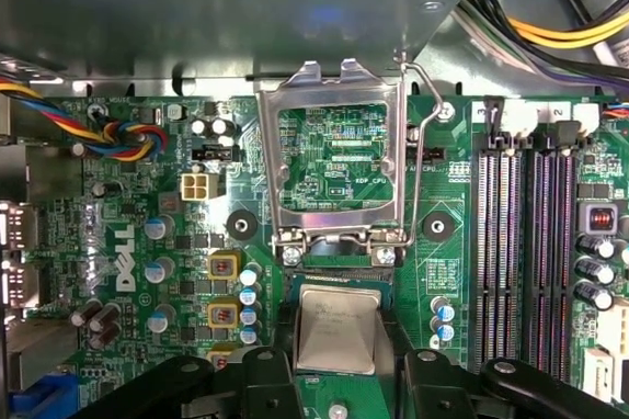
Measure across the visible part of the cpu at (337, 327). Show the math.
Real span ≈ 3.2 cm
Edge pixels: (334, 372), (341, 289)
Span in the image = √((341 − 334)² + (372 − 289)²) = 83 px
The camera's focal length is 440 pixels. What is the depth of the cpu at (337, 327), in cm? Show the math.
Distance from the camera = focal length × real span ÷ span in the image = 440 × 3.2 ÷ 83 = 17.0 cm
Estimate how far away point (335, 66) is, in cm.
15.2
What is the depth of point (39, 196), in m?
0.15
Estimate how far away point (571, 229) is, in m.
0.16
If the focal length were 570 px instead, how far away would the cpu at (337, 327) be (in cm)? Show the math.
Distance from the camera = focal length × real span ÷ span in the image = 570 × 3.2 ÷ 83 = 22.0 cm
